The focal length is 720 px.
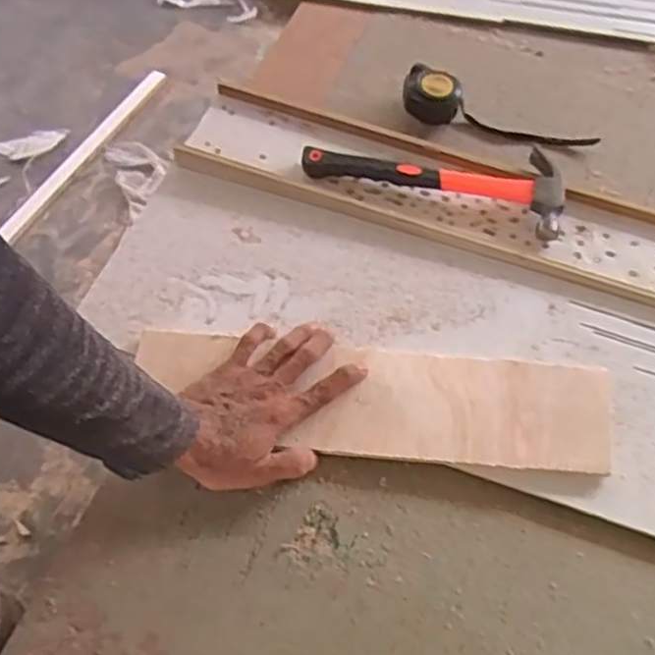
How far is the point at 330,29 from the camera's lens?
35.77 inches

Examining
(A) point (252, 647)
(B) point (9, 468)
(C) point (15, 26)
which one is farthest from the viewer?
(C) point (15, 26)

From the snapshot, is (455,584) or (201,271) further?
(201,271)

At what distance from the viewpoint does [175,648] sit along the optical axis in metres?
0.528

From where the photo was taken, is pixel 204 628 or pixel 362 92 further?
pixel 362 92

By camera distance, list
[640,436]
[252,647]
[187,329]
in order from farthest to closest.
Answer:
[187,329] > [640,436] > [252,647]

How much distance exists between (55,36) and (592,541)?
6.586ft

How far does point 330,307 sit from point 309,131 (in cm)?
21.7

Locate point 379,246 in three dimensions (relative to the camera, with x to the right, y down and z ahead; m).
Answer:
(0.052, -0.078, 0.716)

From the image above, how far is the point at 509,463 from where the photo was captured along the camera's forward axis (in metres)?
0.587

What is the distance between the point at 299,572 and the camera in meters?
0.560

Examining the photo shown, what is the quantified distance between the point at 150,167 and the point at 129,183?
0.229ft

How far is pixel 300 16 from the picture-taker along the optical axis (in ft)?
3.029

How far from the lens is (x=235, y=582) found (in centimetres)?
55.5

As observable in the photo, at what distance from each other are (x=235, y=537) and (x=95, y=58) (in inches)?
68.70

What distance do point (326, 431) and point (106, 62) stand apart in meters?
1.687

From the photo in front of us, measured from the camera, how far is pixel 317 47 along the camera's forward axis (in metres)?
0.898

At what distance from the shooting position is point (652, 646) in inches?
20.43

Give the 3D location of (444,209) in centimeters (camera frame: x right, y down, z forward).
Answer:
(11.9, -11.8, 73.7)

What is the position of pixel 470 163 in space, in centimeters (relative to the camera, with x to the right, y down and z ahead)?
(14.7, -16.5, 74.6)

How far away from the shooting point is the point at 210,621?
53.9 cm

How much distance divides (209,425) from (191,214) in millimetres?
259

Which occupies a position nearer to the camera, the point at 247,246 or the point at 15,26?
the point at 247,246
